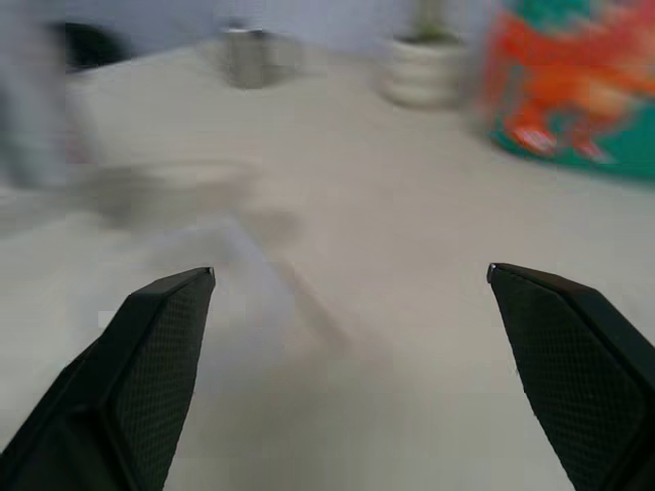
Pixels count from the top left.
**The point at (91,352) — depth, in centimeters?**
6.3 cm.

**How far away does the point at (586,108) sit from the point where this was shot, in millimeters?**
378 mm.

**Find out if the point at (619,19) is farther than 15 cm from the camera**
Yes.

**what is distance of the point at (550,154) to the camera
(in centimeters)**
41.1 cm.

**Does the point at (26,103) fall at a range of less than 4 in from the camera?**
No.

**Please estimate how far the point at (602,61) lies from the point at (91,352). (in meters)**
0.454 m.

